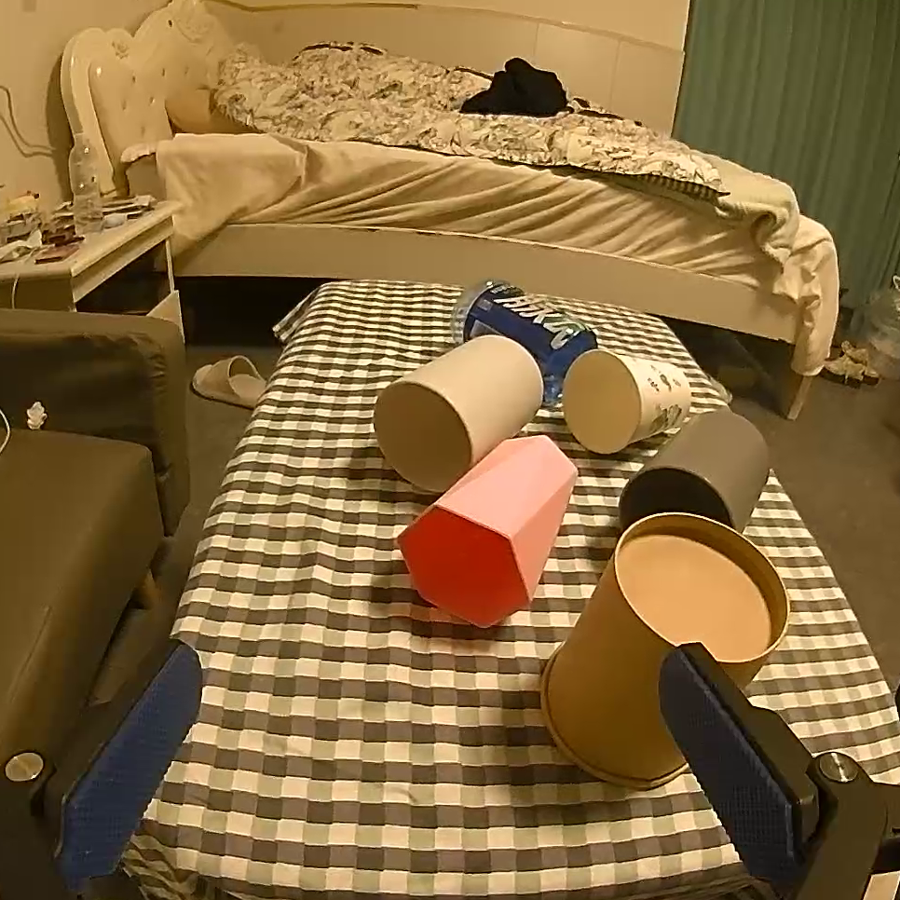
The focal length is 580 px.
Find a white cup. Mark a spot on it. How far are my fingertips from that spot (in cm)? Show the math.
Where the fingertips would meet: pixel (427, 635), depth ≈ 13.1 cm
White cup: pixel (455, 421), depth ≈ 30.7 cm
Ahead = object depth - fingertip depth = 30.7 - 13.1 = 17.6 cm
Right of the fingertips ≈ 1.4 cm
Down from the fingertips ≈ -6.9 cm
Total distance = √(ahead² + right² + down²) = √(17.6² + 1.4² + (-6.9)²) = 19.0 cm
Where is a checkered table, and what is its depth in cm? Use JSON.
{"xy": [356, 742], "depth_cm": 21.9}
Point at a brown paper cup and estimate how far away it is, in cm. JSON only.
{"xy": [647, 658], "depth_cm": 17.6}
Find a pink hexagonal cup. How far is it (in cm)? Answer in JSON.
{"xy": [493, 532], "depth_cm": 23.7}
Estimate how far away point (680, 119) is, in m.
2.227
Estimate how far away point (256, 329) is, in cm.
155.6
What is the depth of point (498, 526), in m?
0.239
